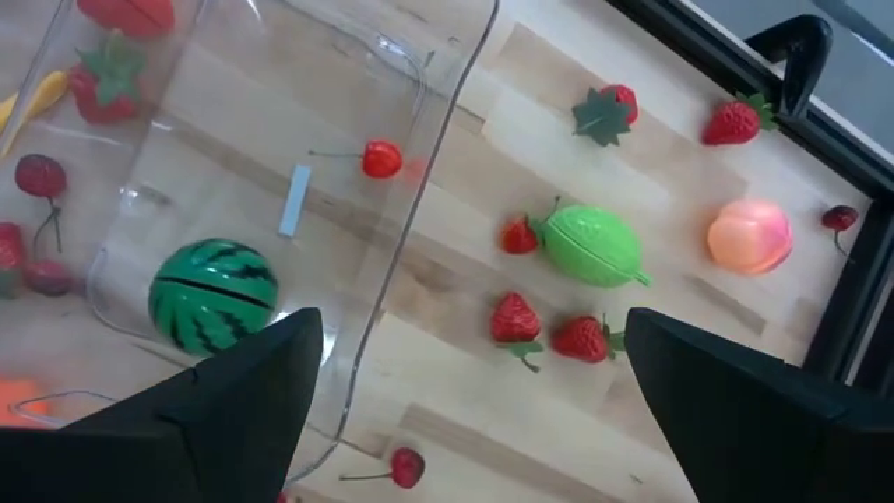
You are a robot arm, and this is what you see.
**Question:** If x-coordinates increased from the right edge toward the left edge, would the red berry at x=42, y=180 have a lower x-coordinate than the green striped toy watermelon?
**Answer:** No

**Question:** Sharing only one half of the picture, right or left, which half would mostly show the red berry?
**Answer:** Left

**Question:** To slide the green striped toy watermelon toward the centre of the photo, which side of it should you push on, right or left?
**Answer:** Left

